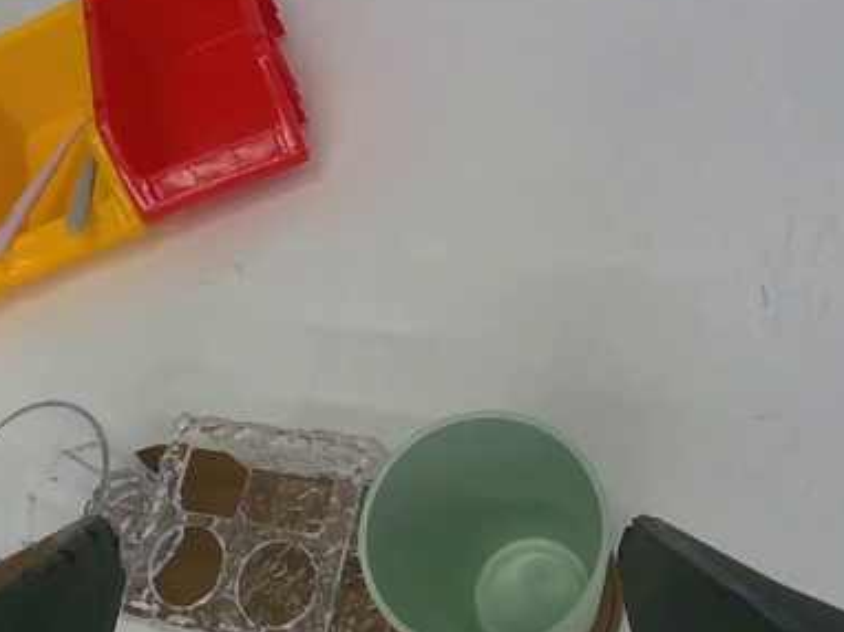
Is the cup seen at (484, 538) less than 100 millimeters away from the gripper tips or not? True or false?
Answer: false
